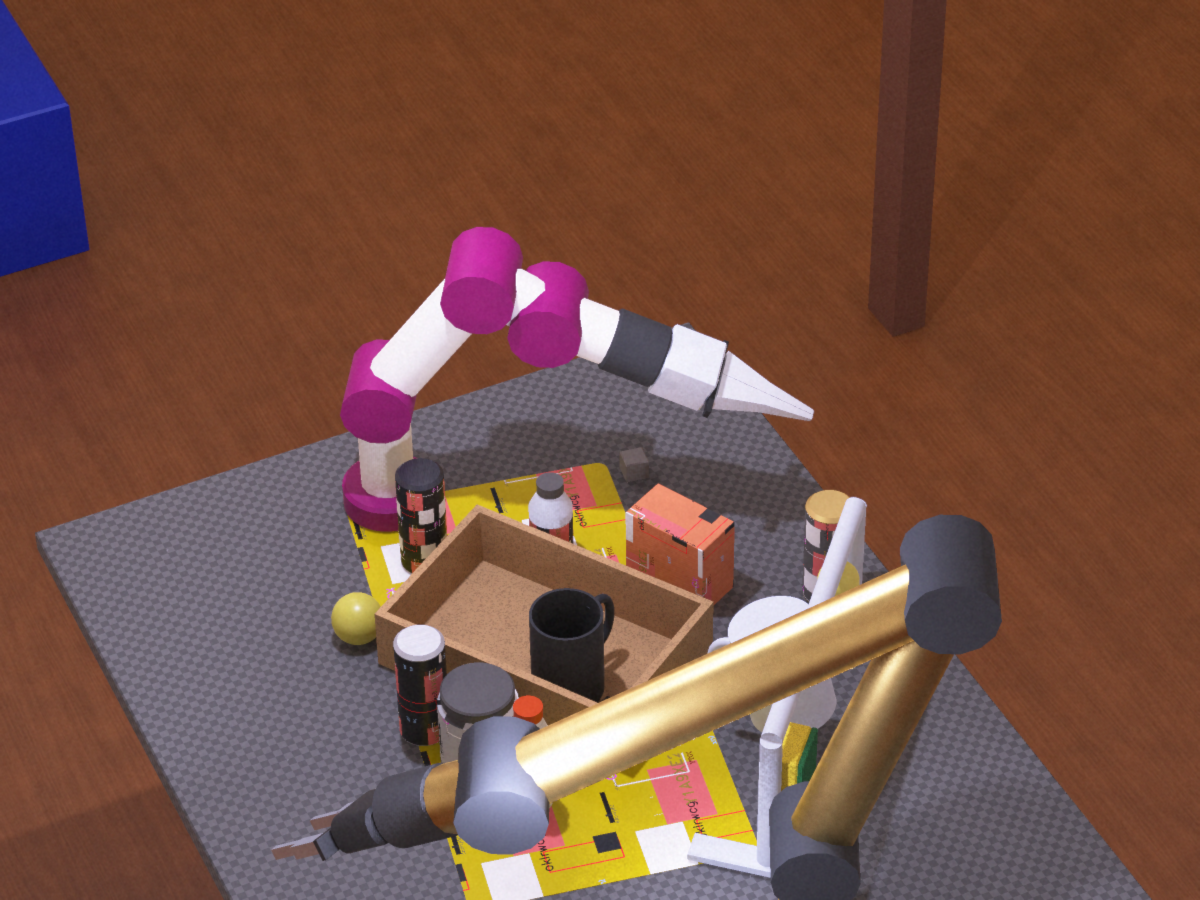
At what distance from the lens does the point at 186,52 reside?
567.4 centimetres

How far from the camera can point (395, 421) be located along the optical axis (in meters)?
3.71

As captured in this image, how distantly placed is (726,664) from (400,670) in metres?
0.59

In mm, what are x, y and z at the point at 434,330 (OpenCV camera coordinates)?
(-177, -128, 3634)

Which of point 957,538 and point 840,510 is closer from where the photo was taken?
point 957,538

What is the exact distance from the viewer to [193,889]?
14.101ft

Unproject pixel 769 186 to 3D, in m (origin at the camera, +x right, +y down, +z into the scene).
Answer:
(0.269, -0.418, 5.380)

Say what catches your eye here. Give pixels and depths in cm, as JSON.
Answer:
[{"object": "mug", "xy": [570, 639], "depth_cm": 352.1}, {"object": "can", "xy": [420, 510], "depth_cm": 368.7}]

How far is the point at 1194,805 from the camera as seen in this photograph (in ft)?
14.39

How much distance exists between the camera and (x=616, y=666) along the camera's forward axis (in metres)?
3.64

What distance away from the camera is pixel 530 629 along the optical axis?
354.9 centimetres

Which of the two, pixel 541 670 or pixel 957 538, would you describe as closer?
pixel 957 538

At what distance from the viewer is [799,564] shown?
12.351 ft

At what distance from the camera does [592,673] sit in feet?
11.71

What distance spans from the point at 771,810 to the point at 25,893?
138.4cm

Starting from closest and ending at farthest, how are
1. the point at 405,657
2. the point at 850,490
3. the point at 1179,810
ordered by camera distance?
the point at 405,657
the point at 1179,810
the point at 850,490

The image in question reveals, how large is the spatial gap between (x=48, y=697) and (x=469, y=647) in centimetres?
107.6

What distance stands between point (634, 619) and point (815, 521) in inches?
9.00
